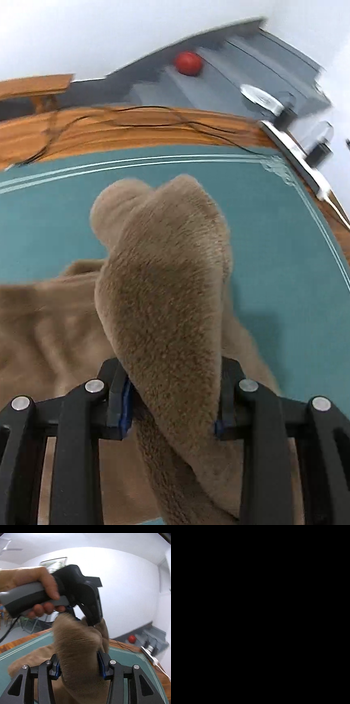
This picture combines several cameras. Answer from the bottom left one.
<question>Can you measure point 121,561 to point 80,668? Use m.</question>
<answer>2.451</answer>
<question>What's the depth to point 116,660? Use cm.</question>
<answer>38.6</answer>
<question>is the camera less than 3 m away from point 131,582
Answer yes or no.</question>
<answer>Yes.</answer>
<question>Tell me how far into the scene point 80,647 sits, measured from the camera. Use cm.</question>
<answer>7.6</answer>
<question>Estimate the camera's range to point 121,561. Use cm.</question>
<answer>163.7</answer>
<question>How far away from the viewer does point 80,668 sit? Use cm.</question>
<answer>7.3</answer>
